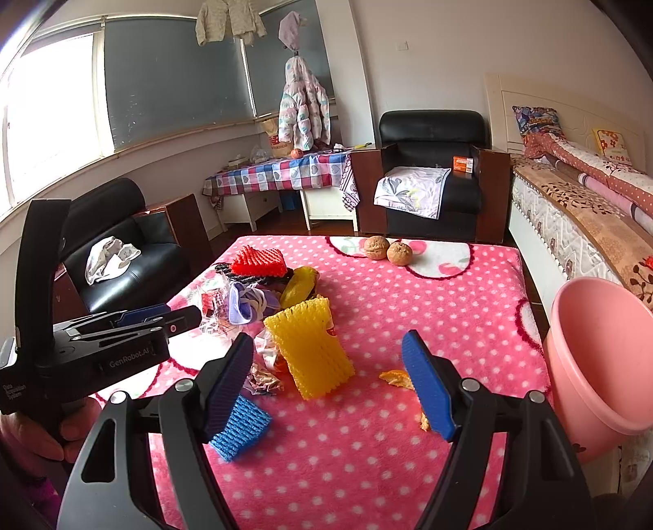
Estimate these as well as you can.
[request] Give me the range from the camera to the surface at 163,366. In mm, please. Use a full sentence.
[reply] The surface at 163,366 is at a depth of 241 mm.
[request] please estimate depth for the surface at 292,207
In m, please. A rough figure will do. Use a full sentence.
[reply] The range from the camera to the surface at 292,207 is 2.30 m.
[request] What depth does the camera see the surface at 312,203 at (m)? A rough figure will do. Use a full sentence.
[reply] The surface at 312,203 is at a depth of 1.72 m.
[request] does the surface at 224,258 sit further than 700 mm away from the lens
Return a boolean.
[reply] False
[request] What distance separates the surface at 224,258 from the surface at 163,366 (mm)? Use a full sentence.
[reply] The surface at 224,258 and the surface at 163,366 are 256 mm apart.
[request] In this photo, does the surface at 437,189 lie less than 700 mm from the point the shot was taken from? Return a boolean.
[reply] False
